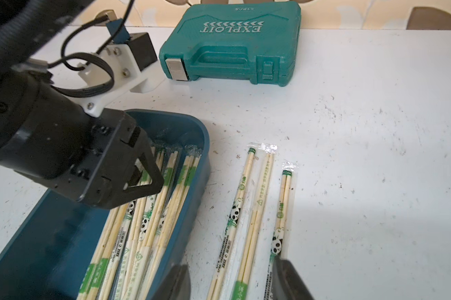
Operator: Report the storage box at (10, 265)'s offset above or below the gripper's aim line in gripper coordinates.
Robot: 111 millimeters down
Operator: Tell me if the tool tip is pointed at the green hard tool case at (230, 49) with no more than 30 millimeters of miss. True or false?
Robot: false
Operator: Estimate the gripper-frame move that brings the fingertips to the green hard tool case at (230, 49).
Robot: 4 millimeters right, 52 millimeters up, 377 millimeters forward
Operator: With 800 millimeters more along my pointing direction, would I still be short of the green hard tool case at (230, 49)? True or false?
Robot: false
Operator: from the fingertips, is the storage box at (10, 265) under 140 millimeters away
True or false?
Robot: false
